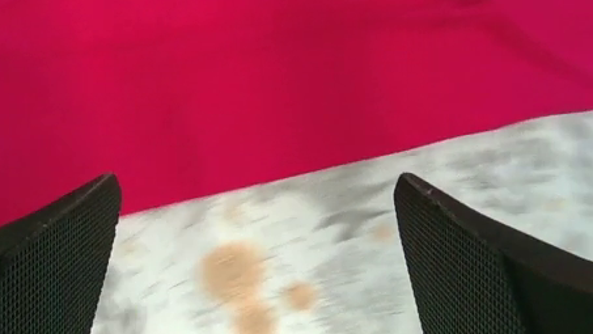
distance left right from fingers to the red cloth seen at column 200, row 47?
Left: 4.1 cm.
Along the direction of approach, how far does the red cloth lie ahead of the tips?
18.7 cm.
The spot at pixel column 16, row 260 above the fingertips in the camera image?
No.
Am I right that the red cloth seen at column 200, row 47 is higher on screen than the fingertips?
Yes.
